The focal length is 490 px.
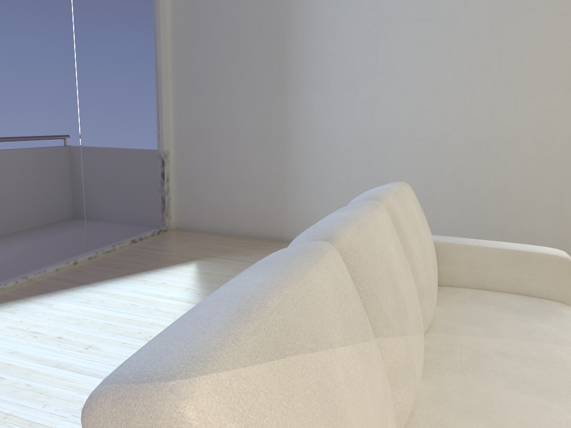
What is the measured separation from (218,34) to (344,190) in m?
1.77

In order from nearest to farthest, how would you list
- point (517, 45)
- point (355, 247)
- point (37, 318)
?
1. point (355, 247)
2. point (37, 318)
3. point (517, 45)

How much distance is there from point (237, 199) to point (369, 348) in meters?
3.69

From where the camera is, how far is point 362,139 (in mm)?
4069

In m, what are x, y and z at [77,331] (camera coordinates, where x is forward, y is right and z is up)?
(2.55, -1.07, -0.61)

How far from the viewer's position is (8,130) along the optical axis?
3.08 m

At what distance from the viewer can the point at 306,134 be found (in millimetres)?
4226

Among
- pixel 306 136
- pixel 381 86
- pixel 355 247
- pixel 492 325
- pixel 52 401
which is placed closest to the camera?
pixel 355 247

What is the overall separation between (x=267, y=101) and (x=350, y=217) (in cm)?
321

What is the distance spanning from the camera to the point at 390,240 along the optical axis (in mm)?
1381

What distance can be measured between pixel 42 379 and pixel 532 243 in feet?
11.1

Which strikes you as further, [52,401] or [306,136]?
[306,136]

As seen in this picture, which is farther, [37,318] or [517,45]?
[517,45]

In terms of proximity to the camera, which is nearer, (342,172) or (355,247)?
(355,247)

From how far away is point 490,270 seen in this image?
2162mm

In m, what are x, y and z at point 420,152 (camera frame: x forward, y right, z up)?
(3.92, 1.07, 0.49)

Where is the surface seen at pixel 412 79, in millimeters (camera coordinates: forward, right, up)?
(3849, 992, 1044)

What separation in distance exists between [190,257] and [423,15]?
2.58 m

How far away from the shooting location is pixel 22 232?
10.6 ft

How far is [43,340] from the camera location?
2.44 metres

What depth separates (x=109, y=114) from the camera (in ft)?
12.9

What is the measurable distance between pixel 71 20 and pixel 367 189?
2.56 m

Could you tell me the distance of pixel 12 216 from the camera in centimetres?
316
